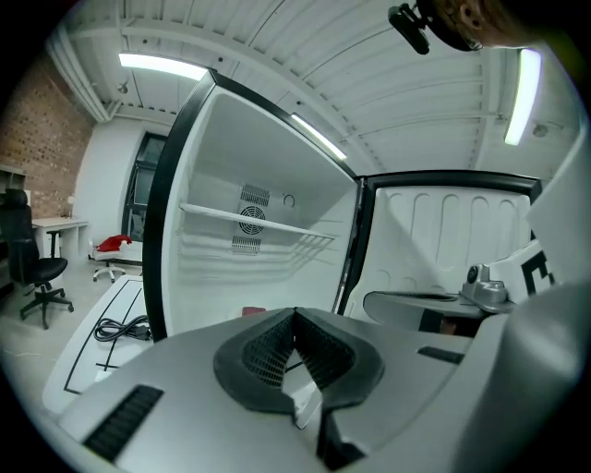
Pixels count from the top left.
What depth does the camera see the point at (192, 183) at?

27.1 centimetres

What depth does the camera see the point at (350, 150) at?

233.8 centimetres

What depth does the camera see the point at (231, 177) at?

33.2 centimetres

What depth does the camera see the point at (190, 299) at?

29.3 centimetres

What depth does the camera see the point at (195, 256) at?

30.1 centimetres

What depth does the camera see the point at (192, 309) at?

29.3 centimetres

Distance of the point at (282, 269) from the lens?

49.4 centimetres

